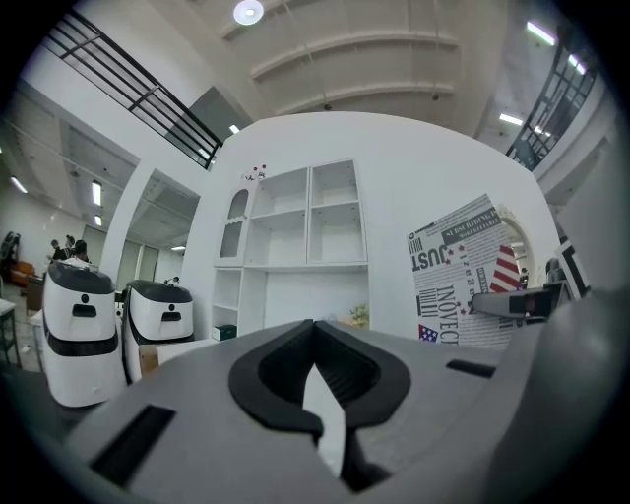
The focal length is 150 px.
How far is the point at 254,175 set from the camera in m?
1.129

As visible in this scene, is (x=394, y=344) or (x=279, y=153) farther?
(x=279, y=153)

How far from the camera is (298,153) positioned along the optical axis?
4.475 feet

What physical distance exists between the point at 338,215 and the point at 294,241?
1.205 ft

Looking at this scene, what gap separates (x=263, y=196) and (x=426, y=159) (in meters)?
1.331

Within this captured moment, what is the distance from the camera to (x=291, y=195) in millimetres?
1180

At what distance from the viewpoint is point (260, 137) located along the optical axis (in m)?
1.780

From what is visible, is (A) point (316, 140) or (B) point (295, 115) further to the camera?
(B) point (295, 115)

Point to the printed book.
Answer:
(463,272)

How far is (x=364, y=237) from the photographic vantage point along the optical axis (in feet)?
2.158

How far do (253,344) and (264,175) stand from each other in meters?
1.300

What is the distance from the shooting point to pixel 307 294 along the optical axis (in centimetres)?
92.1

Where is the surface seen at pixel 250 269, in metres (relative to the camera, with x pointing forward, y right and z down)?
(0.884, -0.399, 0.118)

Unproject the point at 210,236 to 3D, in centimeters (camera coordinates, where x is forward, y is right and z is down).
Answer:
(145.5, -115.5, -15.1)

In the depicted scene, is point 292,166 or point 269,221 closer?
point 269,221

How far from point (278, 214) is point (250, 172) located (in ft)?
2.121

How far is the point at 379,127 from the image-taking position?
3.796ft

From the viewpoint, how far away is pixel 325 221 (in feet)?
3.123
